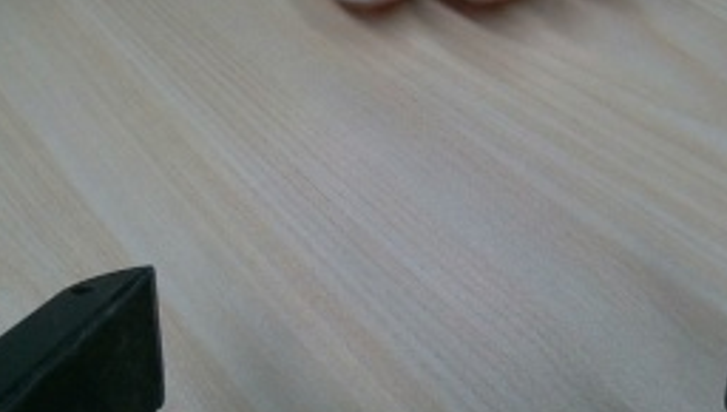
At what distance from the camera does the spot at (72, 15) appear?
197 mm.
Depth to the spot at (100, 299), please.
77 mm.
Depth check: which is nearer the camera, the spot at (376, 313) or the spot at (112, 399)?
The spot at (112, 399).
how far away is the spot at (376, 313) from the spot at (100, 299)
65 mm.
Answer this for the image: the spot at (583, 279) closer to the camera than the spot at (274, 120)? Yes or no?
Yes.
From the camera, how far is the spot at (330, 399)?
121 mm.
